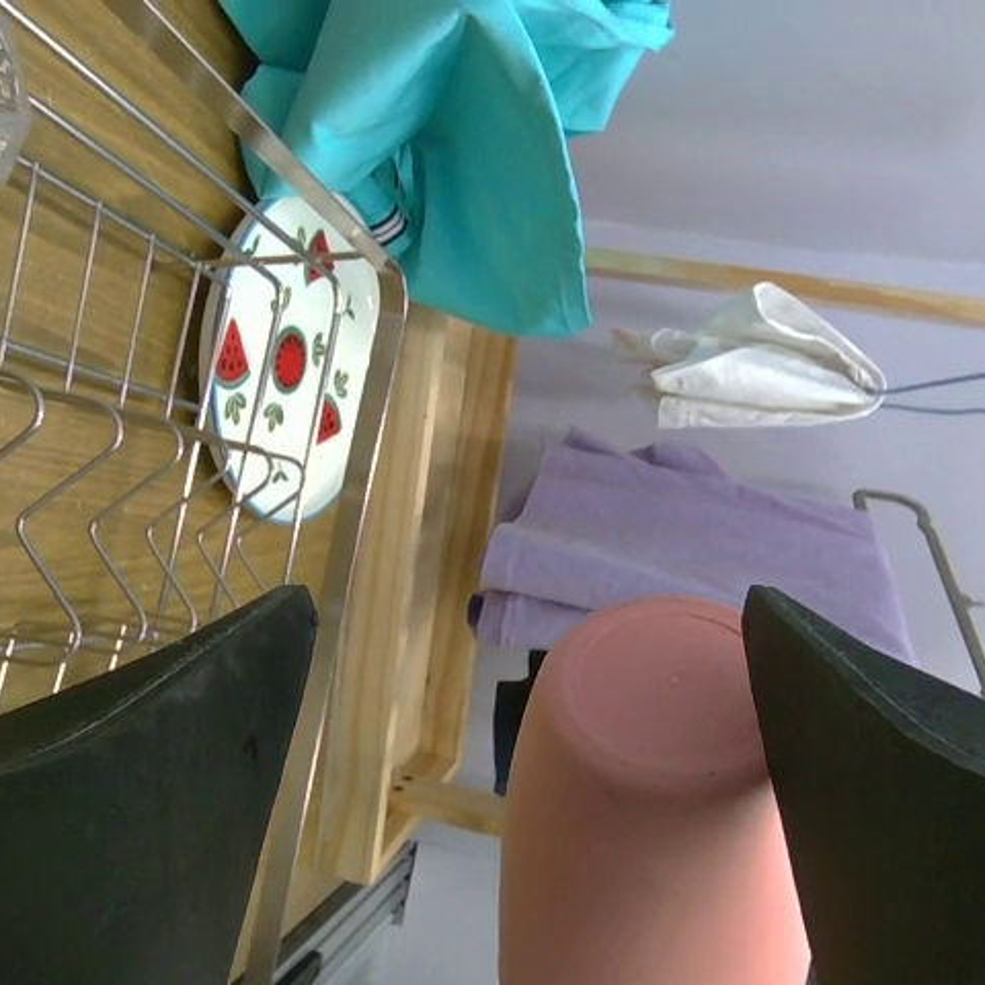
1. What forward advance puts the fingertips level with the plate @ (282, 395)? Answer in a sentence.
The forward distance from the fingertips along the tool axis to the plate @ (282, 395) is 28.4 centimeters.
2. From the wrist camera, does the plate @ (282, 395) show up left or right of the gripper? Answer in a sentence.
To grasp the plate @ (282, 395), the jaws have to slide left.
